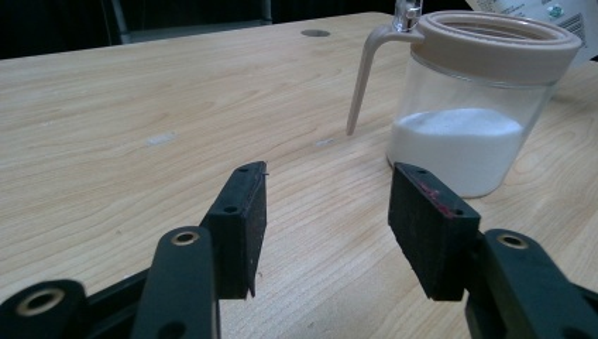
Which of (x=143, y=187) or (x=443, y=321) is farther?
(x=143, y=187)

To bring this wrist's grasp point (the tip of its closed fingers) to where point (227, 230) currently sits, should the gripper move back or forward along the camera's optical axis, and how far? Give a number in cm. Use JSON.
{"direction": "back", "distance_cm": 4.1}

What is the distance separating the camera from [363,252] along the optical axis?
0.158 m

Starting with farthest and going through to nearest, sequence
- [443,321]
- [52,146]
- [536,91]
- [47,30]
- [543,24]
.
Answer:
[47,30] > [52,146] > [543,24] > [536,91] > [443,321]

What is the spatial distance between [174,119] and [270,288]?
181 millimetres

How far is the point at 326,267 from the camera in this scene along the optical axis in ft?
0.490

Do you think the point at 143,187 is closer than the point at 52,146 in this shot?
Yes

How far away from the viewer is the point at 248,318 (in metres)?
0.128

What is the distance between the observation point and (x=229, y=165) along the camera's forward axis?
0.211m

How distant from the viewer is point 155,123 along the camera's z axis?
253 millimetres

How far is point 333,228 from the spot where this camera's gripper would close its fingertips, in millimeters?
62

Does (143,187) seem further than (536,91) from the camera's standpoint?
Yes

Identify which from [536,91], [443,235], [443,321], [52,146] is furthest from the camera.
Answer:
[52,146]

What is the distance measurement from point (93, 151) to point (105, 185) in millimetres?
44

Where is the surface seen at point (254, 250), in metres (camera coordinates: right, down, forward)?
(-0.012, 0.022, 0.084)

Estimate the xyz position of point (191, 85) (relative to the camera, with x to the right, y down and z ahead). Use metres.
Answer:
(-0.112, -0.087, 0.317)

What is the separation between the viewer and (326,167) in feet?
0.704

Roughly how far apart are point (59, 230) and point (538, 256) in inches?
7.94

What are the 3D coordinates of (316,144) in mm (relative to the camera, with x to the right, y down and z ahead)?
(13, -19, 237)

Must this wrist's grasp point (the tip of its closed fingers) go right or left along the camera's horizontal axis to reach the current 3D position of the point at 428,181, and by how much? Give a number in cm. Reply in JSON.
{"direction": "right", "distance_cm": 2.7}

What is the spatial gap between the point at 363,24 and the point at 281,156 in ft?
1.495

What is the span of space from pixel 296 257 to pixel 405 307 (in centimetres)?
5.4

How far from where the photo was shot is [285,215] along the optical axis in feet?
0.578

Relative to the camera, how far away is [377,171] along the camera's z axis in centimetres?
21.3

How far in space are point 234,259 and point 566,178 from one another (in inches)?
9.70

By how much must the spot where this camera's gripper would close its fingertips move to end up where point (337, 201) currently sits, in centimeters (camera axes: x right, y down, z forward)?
(1.4, 1.2, 7.4)

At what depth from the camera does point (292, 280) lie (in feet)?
0.471
